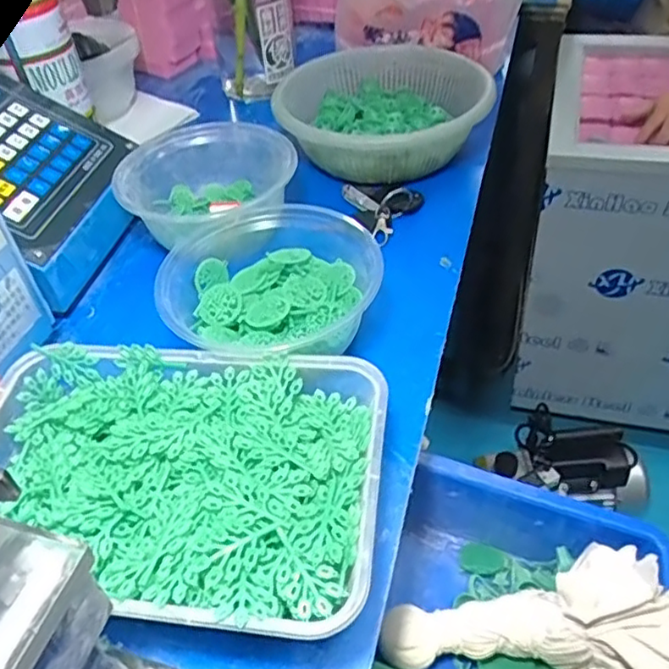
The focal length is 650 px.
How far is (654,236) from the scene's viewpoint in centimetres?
89.4

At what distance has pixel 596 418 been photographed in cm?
119.2

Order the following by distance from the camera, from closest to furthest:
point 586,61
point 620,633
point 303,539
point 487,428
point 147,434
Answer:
1. point 303,539
2. point 147,434
3. point 620,633
4. point 586,61
5. point 487,428

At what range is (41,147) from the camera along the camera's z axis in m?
0.483

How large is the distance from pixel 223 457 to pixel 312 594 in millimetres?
78

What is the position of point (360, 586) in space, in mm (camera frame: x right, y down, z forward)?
(10, 102, 263)

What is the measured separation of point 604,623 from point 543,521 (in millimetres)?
78

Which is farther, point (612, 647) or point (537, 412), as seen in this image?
point (537, 412)

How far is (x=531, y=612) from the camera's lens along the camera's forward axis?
40.5 centimetres

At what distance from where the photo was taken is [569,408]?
119.1 cm

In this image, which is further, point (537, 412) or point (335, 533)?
point (537, 412)

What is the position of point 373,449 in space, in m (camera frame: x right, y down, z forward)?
(0.019, 0.055, 0.310)

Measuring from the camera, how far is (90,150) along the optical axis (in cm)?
50.5

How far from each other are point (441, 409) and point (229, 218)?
908mm

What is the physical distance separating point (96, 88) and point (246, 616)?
570mm

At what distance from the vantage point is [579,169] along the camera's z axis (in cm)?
85.8

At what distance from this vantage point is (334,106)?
0.594 meters

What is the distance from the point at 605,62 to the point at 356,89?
63.1 centimetres

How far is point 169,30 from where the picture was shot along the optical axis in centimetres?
72.8

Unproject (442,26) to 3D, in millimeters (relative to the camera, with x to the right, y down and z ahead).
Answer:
(111, -316, 667)

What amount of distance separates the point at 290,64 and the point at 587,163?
1.361 ft

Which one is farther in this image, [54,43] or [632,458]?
[632,458]

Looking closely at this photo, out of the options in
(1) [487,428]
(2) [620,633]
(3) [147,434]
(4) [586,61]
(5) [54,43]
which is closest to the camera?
(3) [147,434]
